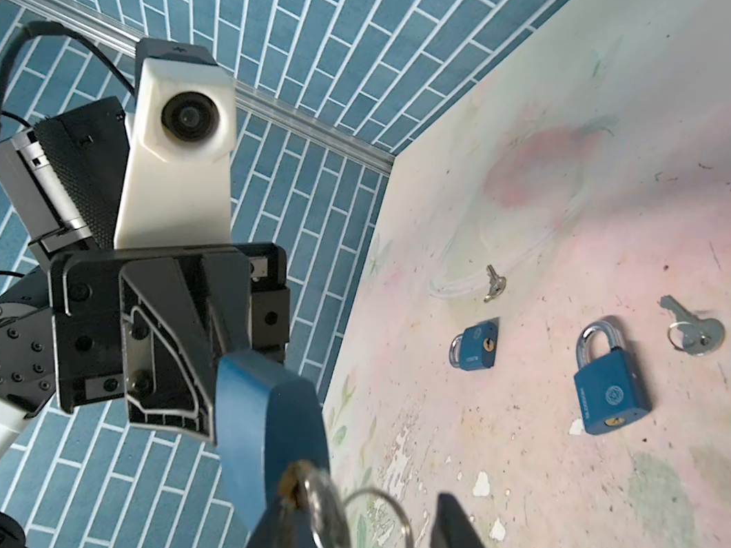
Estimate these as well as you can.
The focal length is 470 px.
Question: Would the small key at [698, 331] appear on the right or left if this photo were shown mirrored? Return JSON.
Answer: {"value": "left"}

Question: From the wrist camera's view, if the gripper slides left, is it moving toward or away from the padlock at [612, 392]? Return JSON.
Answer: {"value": "away from"}

